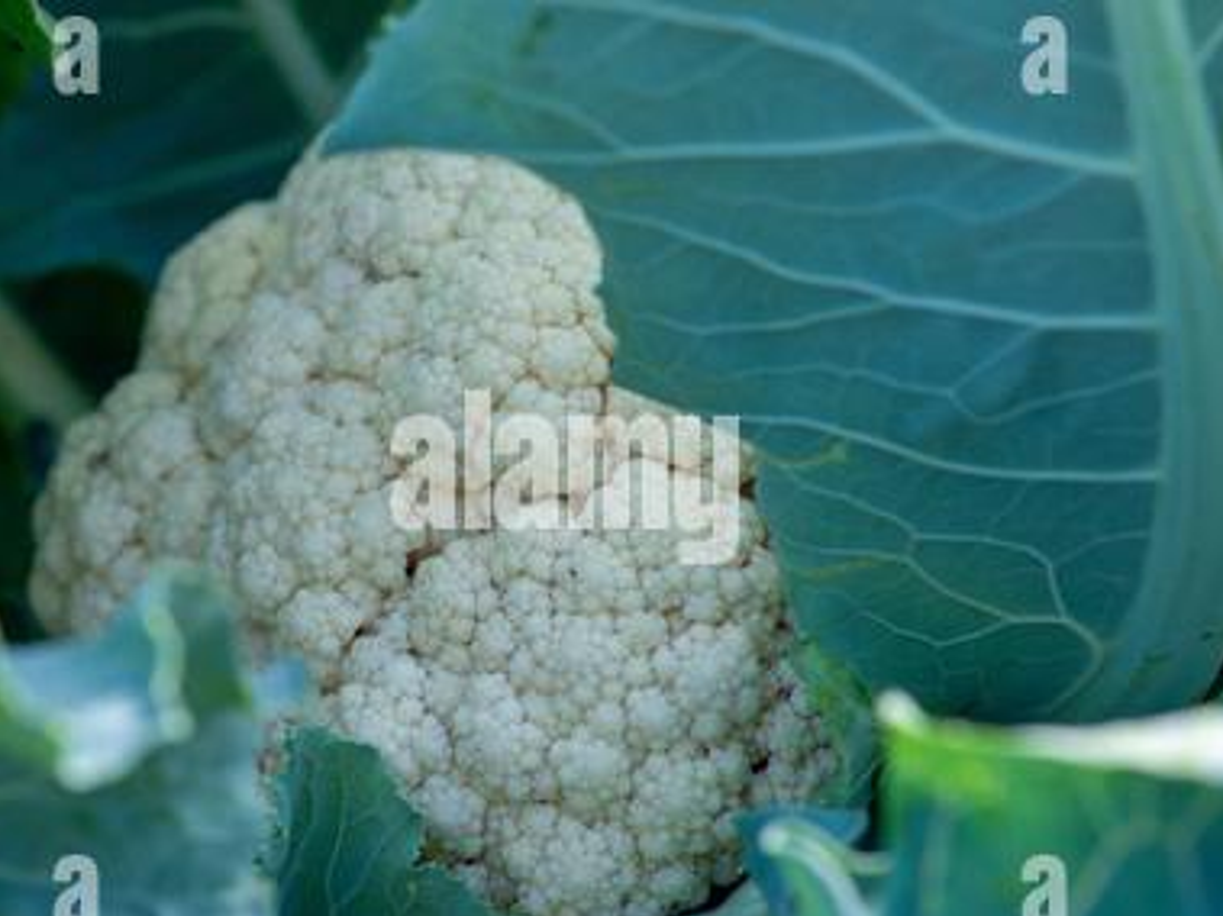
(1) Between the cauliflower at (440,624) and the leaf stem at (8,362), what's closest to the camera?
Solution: The cauliflower
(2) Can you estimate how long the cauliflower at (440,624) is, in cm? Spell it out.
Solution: Sixteen centimetres
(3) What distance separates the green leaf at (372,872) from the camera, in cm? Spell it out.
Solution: Seventy centimetres
